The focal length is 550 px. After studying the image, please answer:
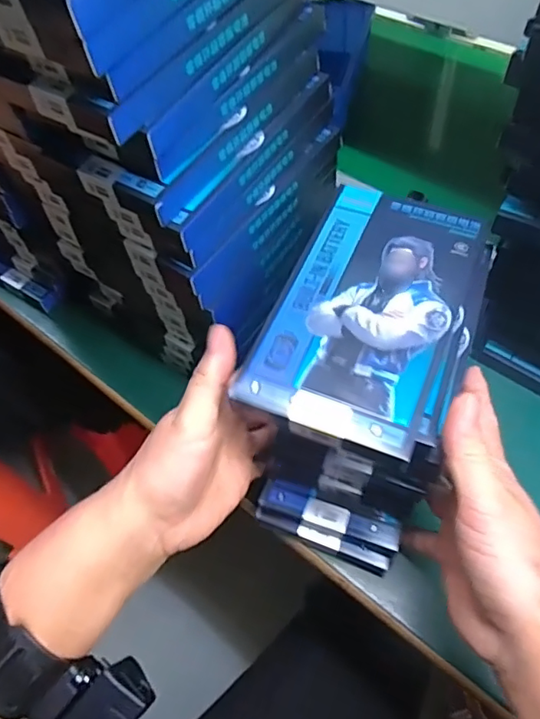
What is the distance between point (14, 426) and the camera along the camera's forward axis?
888 millimetres

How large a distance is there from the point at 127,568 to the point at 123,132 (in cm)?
22.6

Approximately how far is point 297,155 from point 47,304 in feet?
0.927

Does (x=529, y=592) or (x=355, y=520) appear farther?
(x=355, y=520)

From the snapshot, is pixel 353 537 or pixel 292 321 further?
pixel 353 537

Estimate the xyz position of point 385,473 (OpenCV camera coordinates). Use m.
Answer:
(0.069, 0.068, 0.324)

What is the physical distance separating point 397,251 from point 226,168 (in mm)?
115

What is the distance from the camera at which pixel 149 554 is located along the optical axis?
11.87 inches

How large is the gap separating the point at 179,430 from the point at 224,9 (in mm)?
224

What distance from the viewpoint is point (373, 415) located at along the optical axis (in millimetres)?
268

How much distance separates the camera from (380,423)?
0.265m

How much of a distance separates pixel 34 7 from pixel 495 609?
0.333 metres

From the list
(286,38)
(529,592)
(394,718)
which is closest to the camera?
(529,592)

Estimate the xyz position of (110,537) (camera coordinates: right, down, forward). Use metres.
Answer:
(-0.084, 0.094, 0.288)

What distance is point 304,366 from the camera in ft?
0.933

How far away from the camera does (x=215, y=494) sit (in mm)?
330

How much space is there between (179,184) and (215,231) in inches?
1.43

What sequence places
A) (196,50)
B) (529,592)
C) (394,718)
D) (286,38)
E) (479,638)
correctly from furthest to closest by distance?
(394,718) → (286,38) → (196,50) → (479,638) → (529,592)

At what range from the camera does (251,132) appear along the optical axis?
1.118ft

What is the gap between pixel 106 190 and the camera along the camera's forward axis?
322mm

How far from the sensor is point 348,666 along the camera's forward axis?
51.8cm

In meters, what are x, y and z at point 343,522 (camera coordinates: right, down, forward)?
(0.049, 0.108, 0.359)
